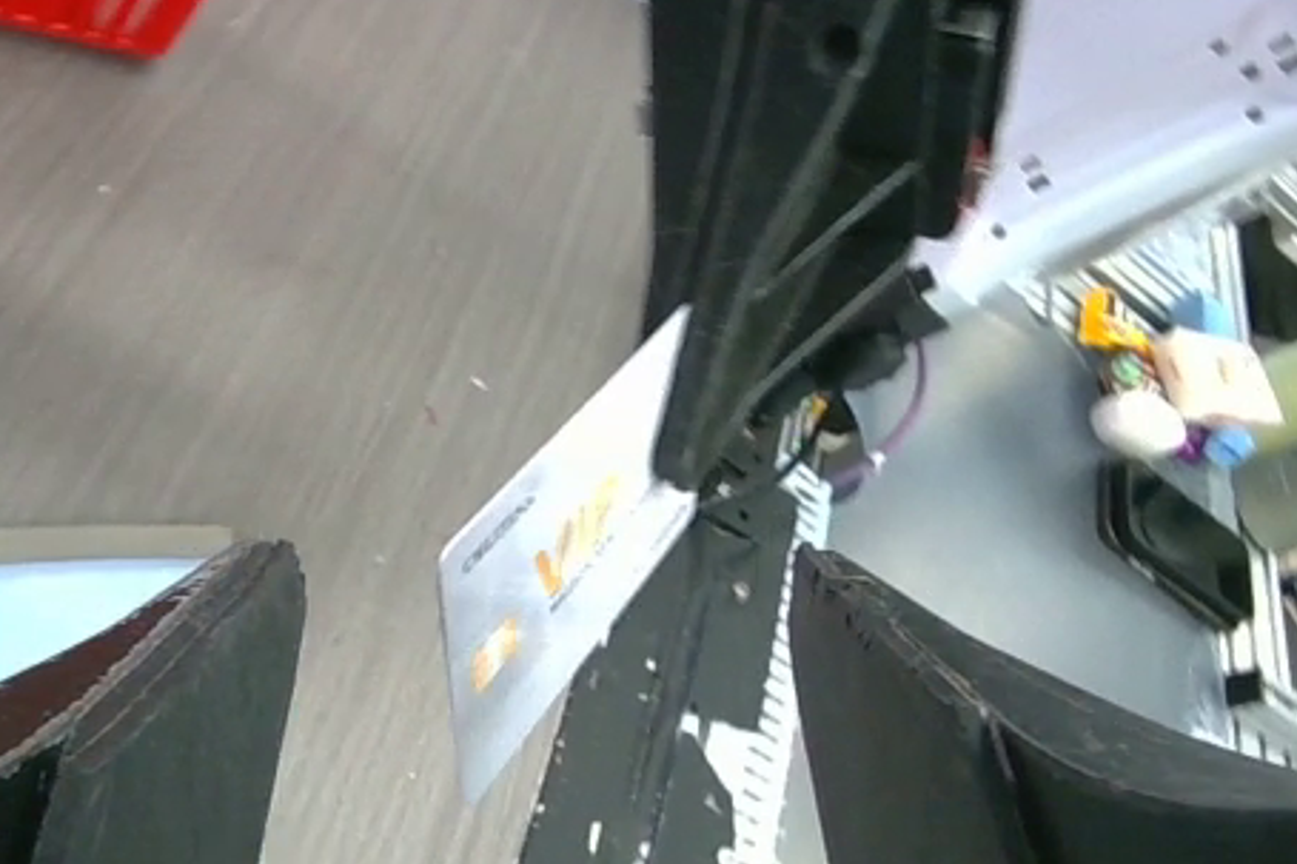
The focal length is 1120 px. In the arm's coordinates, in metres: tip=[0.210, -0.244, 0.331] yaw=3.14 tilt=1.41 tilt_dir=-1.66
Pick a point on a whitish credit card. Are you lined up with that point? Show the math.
Whitish credit card: pixel (545, 568)
Going straight down, the gripper lands at: (98, 859)
Offset right in the picture: about 0.019 m
Offset up in the picture: about 0.013 m
Picture right, in the arm's axes = (cos(yaw), sin(yaw)) = (cos(3.14), sin(3.14)) = (-1.000, 0.002)
Picture up, in the arm's axes = (-sin(yaw), cos(yaw)) = (-0.002, -1.000)
Move = offset right * picture right + offset up * picture up = 0.019 * (-1.000, 0.002) + 0.013 * (-0.002, -1.000) = (-0.019, -0.013) m
Target = tip + move = (0.210, -0.244) + (-0.019, -0.013) = (0.191, -0.257) m
Distance to move = sqrt((-0.019)^2 + (-0.013)^2) = 0.023 m
Lined up (within 0.02 m)? 0.023 >= 0.02, so no
